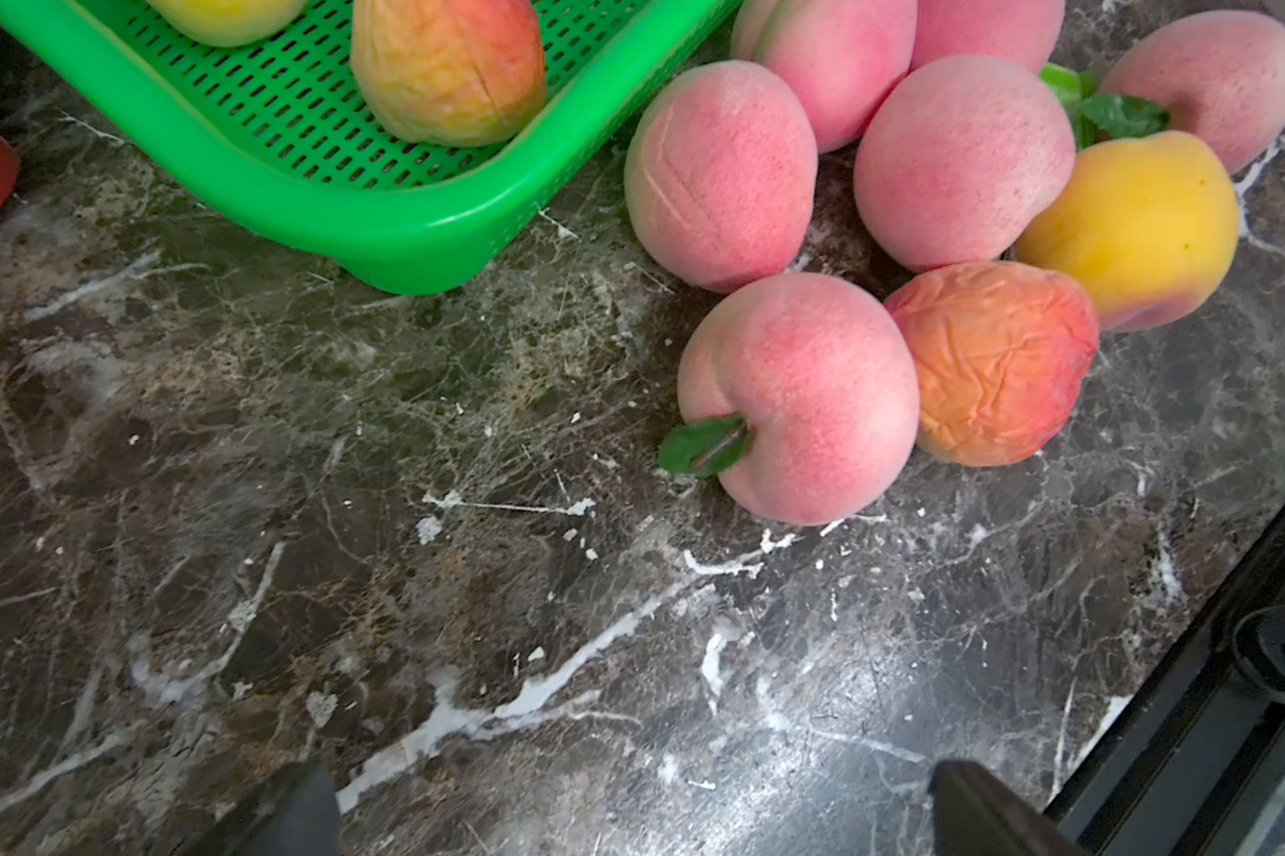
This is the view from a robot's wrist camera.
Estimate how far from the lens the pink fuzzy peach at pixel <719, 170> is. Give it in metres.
Roughly 0.215 m from the viewpoint.

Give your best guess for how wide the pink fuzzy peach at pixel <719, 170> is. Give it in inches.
2.8 in, roughly.

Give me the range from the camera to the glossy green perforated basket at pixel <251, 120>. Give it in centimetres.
Looks like 25.1 cm.

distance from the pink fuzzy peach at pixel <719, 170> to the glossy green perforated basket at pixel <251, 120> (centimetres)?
Approximately 19.0 cm.

